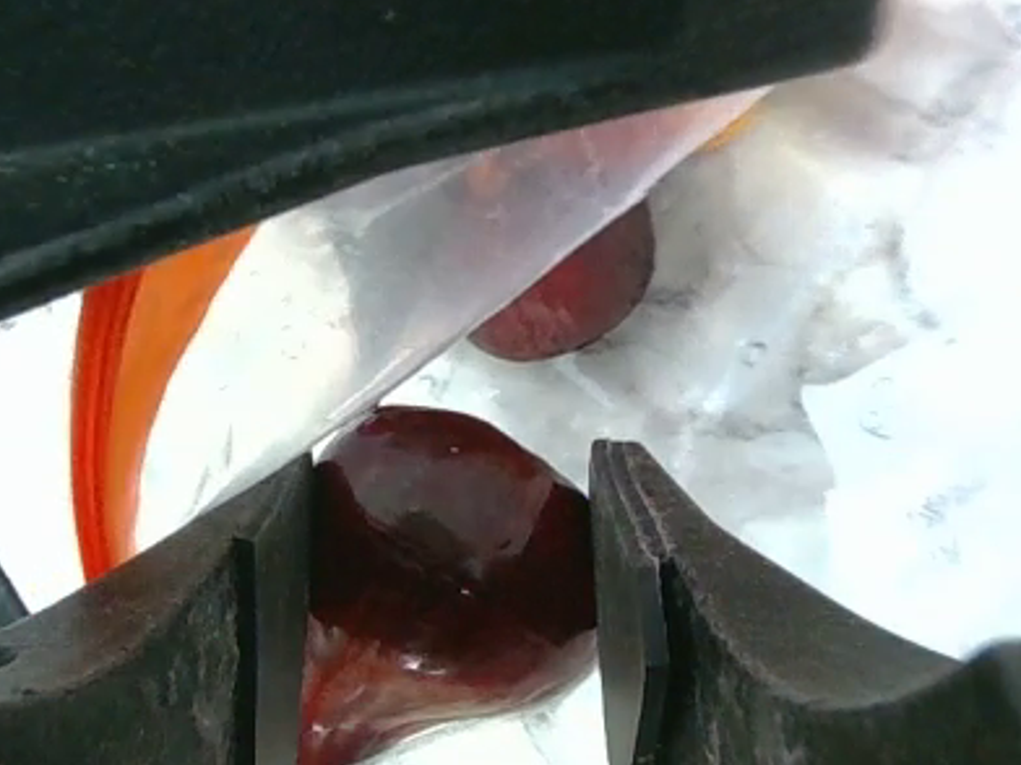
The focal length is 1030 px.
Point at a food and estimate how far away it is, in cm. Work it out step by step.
Location: (579, 303)
Edge pixels: (506, 359), (655, 241)
Size in pixels = √((655 - 506)² + (359 - 241)²) = 190 px
Real size ≈ 4.2 cm
Depth = focal length · real size / size in pixels = 1030 · 4.2 / 190 = 22.8 cm
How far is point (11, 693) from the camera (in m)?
0.06
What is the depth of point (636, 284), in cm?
22.6
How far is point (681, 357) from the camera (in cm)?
23.2
